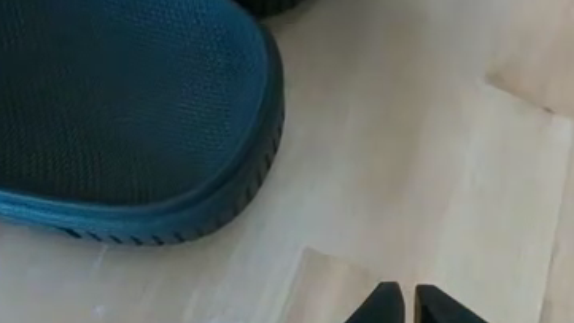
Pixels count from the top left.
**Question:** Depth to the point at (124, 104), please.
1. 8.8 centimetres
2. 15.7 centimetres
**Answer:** 2

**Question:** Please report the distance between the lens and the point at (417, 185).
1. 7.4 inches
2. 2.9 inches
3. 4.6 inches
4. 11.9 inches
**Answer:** 1

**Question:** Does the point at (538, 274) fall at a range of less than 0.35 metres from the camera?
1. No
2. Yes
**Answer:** 2

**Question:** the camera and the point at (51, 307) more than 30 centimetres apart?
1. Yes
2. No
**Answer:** 2

